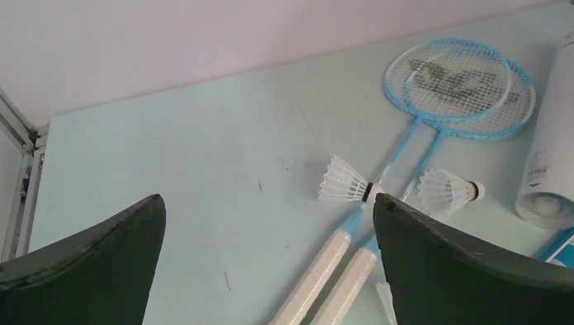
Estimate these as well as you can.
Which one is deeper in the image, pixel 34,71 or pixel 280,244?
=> pixel 34,71
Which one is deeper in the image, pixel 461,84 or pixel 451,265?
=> pixel 461,84
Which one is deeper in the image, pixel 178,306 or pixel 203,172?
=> pixel 203,172
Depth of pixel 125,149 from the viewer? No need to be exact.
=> about 22 inches
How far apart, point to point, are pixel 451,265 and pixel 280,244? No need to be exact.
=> about 15 inches
